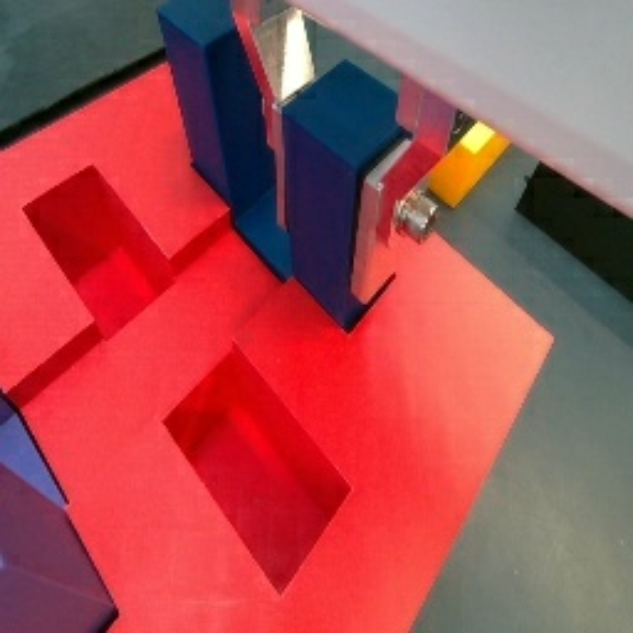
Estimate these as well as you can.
> Taking 30 cm as the threshold, is pixel (297, 335) beyond it from the camera?
no
> Please report the distance between the lens and pixel (253, 157). Use cm. Number only.
18
> Please estimate how far pixel (297, 335) lies from the red board at (419, 424). Use cm. Number only.
5
